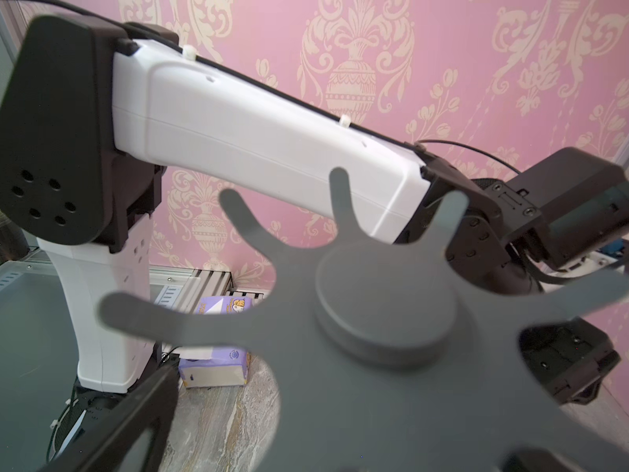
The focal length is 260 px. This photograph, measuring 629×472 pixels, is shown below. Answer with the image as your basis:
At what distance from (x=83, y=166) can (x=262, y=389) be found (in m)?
0.404

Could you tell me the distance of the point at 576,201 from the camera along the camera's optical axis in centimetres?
18.5

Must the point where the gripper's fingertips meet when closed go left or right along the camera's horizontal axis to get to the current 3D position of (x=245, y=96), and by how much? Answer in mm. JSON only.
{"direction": "left", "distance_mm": 34}

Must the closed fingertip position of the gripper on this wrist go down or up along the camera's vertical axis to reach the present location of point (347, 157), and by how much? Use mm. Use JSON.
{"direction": "up", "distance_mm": 92}

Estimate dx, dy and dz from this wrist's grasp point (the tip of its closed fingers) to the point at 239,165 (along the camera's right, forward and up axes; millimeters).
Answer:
(-42, 61, 89)

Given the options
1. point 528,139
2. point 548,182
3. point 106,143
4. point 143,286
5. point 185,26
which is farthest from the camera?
point 528,139

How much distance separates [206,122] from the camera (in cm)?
14.3

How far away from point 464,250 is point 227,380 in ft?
1.316

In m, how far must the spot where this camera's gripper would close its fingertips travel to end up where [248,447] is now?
0.369

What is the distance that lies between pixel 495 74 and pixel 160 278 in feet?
2.441

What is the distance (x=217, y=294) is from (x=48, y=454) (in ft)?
1.056

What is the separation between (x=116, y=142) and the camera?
14.2 cm

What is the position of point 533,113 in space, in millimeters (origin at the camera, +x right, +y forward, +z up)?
(352, 440, 185)

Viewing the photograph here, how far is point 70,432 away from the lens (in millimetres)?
357

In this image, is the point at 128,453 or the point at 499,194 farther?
the point at 499,194

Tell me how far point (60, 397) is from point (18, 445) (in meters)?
0.060

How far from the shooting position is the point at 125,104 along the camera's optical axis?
5.21 inches

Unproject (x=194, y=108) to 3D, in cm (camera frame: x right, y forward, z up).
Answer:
(-6.5, 13.9, 6.4)

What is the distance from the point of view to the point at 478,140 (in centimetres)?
46.5

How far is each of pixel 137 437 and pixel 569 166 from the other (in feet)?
0.898

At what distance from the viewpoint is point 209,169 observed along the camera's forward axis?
0.514ft

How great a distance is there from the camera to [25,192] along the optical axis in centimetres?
14.3

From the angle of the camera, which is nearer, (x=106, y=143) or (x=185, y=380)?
(x=106, y=143)

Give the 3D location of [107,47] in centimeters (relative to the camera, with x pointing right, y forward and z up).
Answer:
(-9.7, 11.8, 8.3)

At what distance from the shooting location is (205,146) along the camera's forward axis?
14.9cm

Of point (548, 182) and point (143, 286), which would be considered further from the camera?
point (143, 286)

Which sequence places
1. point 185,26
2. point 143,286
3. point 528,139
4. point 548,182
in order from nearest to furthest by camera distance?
point 548,182 → point 143,286 → point 185,26 → point 528,139
